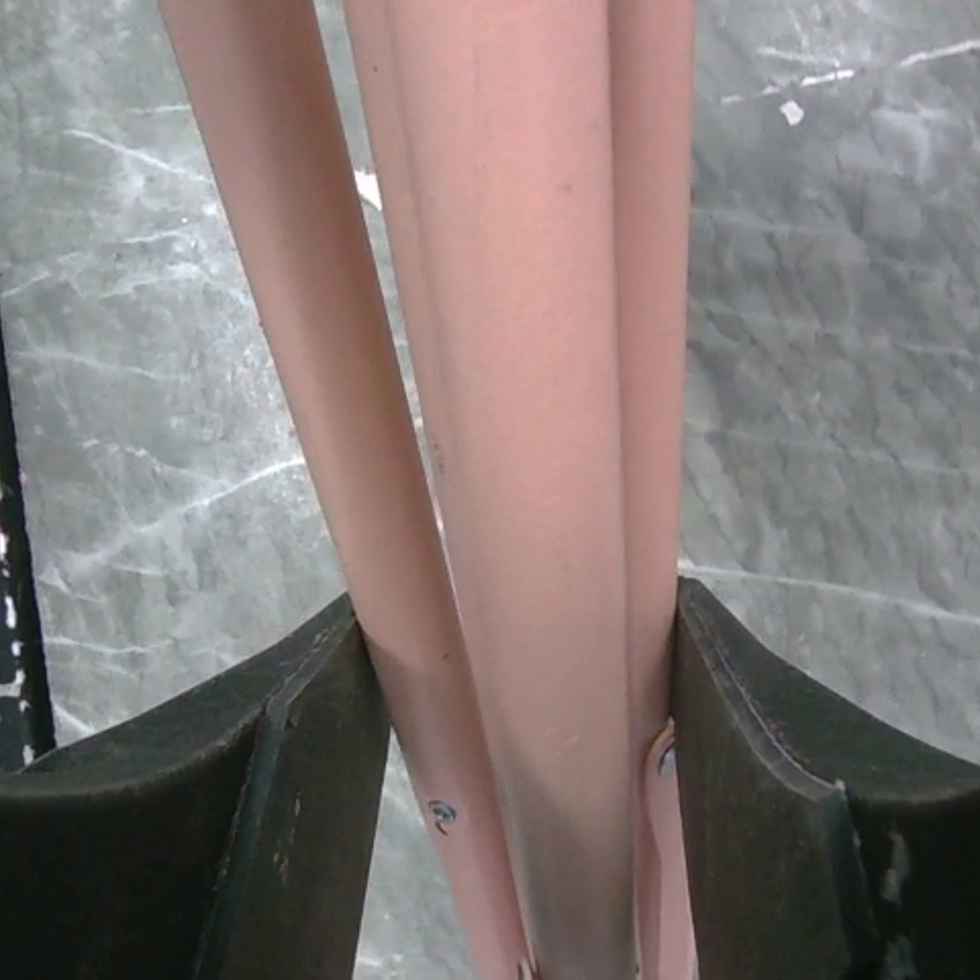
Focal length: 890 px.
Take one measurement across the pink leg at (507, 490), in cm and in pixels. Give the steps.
Real span ≈ 1.8 cm
Endpoints: (443, 493), (621, 486)
Apparent span = √((621 - 443)² + (493 - 486)²) = 178 px
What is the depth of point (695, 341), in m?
0.26
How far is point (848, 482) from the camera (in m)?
0.25
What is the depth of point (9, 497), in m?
0.27
